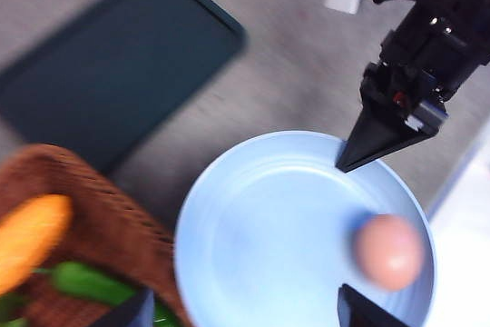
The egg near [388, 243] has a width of 5.2 cm.
